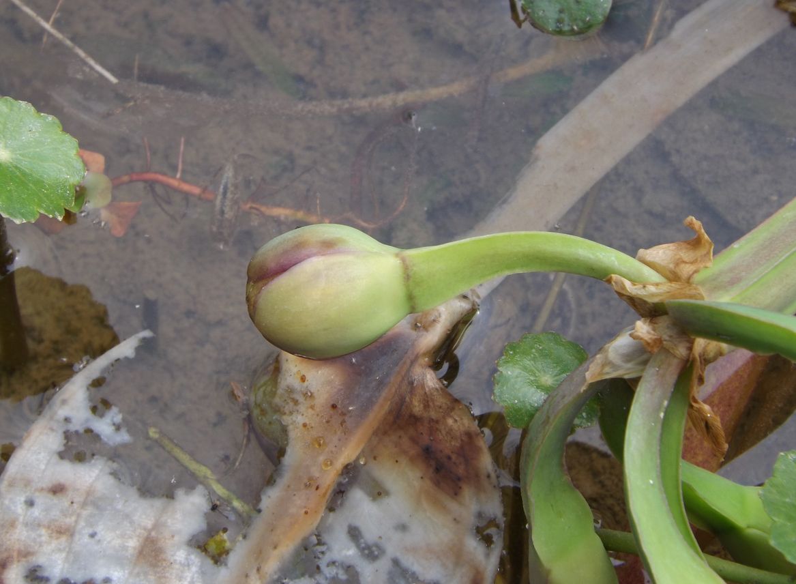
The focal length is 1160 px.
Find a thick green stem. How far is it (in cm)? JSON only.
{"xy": [506, 260], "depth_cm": 19.6}
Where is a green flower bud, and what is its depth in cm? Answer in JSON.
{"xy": [392, 282], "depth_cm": 19.5}
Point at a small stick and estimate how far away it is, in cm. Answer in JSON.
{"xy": [201, 473], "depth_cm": 22.6}
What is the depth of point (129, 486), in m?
0.222
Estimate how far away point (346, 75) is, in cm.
25.8
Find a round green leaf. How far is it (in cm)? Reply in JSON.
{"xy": [535, 376], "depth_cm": 22.2}
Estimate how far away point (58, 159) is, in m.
0.216
